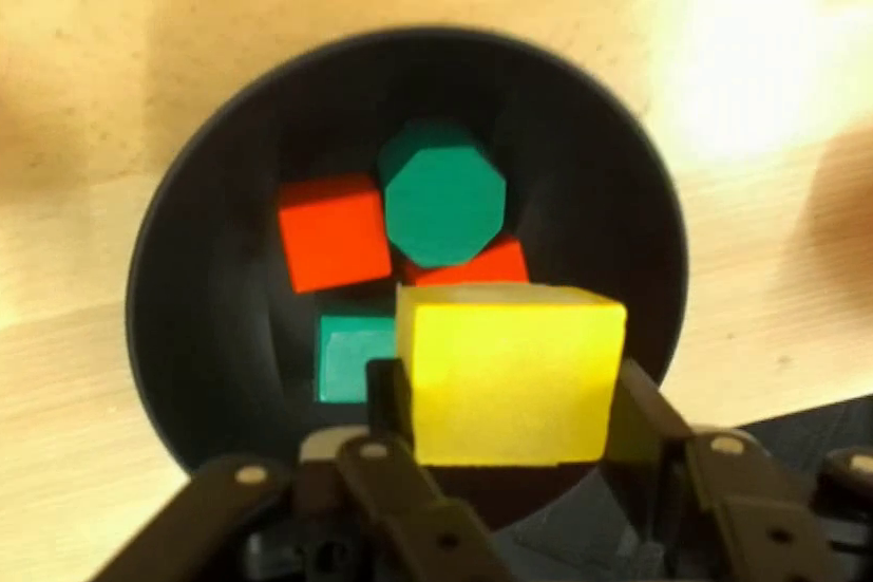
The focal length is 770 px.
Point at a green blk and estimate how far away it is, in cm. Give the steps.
Pixel: (347, 360)
Edge pixels: (356, 315), (356, 404)
Size in pixels = 404 - 315 = 89 px
Real size: about 3.3 cm
Distance = focal length * real size / size in pixels = 770 * 3.3 / 89 = 28.6 cm
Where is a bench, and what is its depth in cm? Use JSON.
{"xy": [50, 371], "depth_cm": 29.4}
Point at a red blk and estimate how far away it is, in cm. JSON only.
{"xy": [496, 262], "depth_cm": 25.1}
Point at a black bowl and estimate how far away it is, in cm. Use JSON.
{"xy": [208, 285], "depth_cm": 25.6}
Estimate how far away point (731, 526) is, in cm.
9.8
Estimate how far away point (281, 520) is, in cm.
11.3
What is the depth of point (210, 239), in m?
0.247
